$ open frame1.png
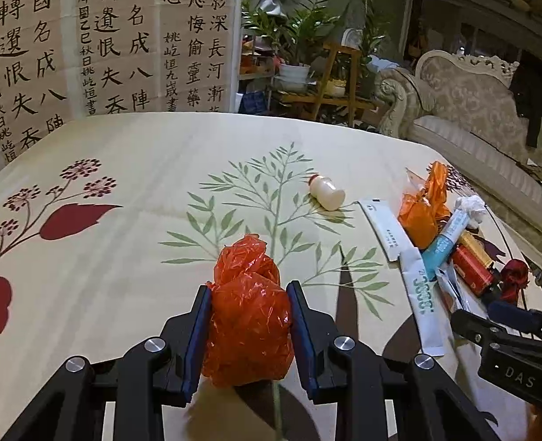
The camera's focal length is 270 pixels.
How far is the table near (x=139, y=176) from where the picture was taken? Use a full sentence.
From the viewpoint of this photo, the table near (x=139, y=176) is 0.273 m away.

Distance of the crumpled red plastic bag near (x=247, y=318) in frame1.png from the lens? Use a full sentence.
The z-distance from the camera to the crumpled red plastic bag near (x=247, y=318) in frame1.png is 0.101 m.

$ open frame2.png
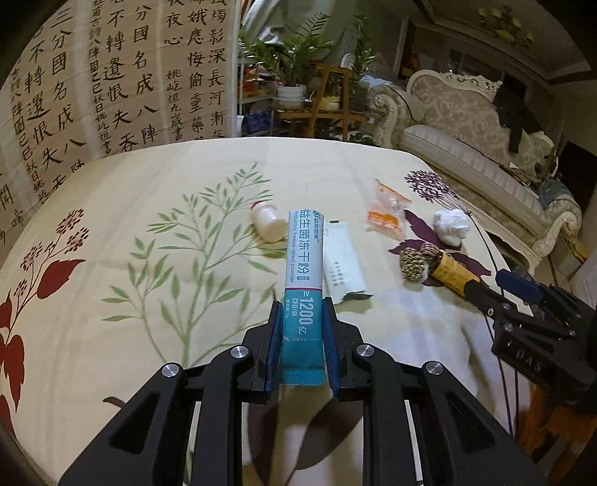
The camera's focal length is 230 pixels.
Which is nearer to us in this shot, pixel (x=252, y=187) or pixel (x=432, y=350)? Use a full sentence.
Of pixel (x=252, y=187) and pixel (x=432, y=350), the shallower in depth is pixel (x=432, y=350).

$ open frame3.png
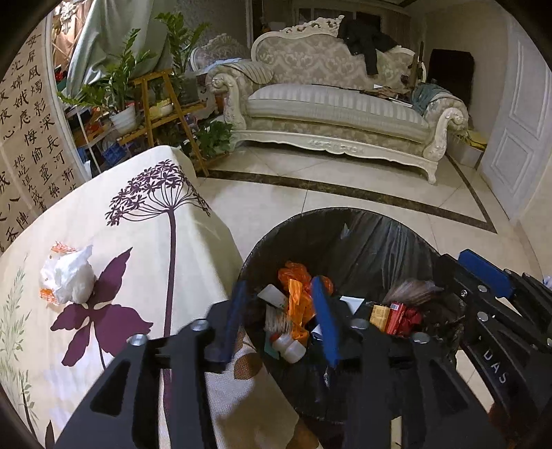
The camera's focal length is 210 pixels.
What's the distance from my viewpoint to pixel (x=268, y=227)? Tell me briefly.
The camera sees pixel (x=268, y=227) at a depth of 1.023 m.

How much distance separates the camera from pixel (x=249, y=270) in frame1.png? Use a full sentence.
The estimated depth of pixel (x=249, y=270) in frame1.png from the camera is 0.128 m.

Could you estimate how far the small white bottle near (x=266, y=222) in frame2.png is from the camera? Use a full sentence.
The scene depth at the small white bottle near (x=266, y=222) in frame2.png is 0.190 m.

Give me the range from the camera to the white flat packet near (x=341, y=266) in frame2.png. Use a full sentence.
The estimated depth of the white flat packet near (x=341, y=266) in frame2.png from the camera is 0.179 m.

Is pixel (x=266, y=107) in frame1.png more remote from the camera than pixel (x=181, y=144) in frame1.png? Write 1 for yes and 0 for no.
1

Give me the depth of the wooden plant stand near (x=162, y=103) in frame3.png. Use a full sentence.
Relative to the camera, the wooden plant stand near (x=162, y=103) in frame3.png sits at a depth of 0.863 m.

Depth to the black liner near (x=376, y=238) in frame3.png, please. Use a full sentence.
Measured from the camera, the black liner near (x=376, y=238) in frame3.png is 0.284 m away.

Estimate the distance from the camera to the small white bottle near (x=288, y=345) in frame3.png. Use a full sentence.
The small white bottle near (x=288, y=345) in frame3.png sits 0.203 m from the camera.

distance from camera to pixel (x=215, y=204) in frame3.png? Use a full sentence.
Pixel (x=215, y=204) in frame3.png appears at a camera distance of 1.142 m.

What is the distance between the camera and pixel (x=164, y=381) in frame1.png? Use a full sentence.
Pixel (x=164, y=381) in frame1.png appears at a camera distance of 0.060 m.

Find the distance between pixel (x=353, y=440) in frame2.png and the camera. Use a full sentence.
The range from the camera to pixel (x=353, y=440) in frame2.png is 0.099 m.

